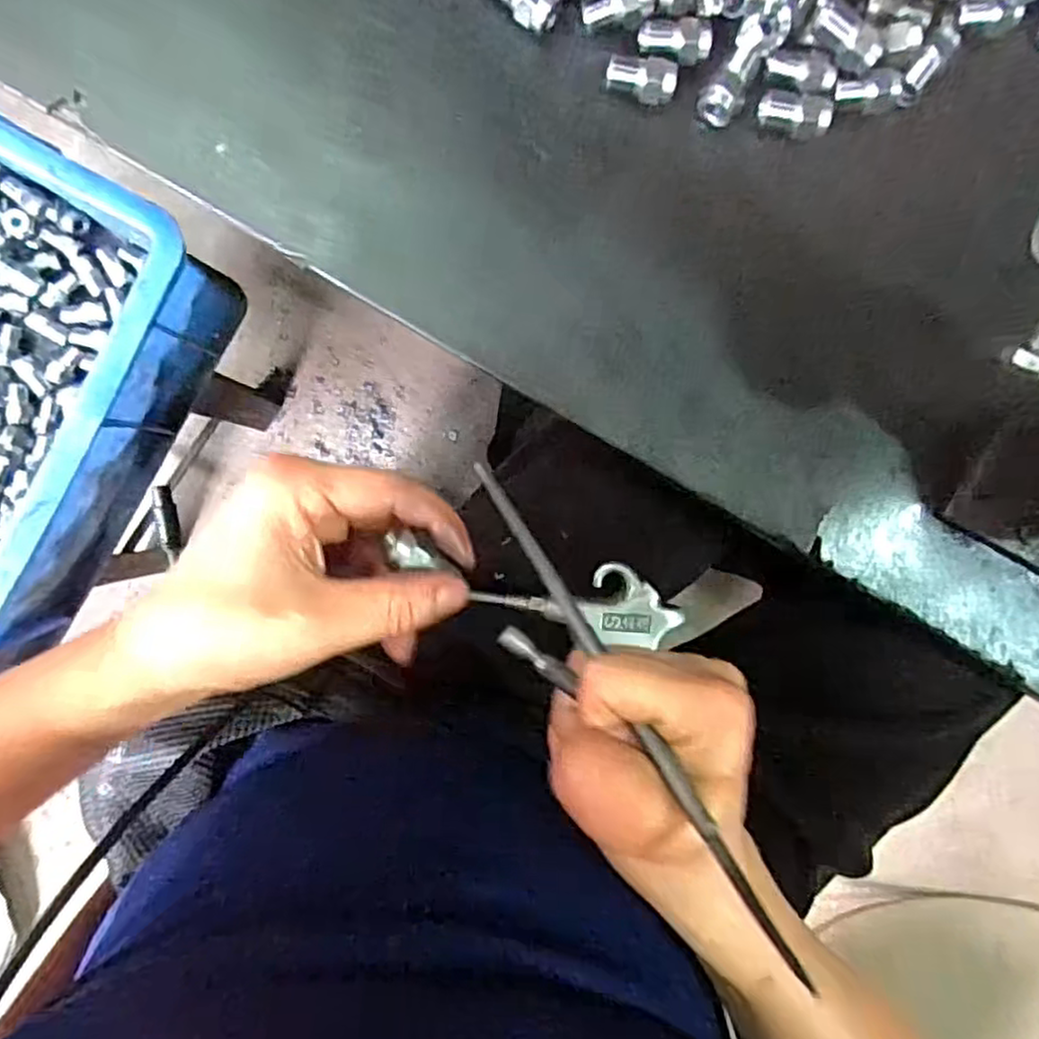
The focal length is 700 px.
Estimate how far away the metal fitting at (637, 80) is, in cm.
29.5
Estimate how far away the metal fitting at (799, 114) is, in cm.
29.7
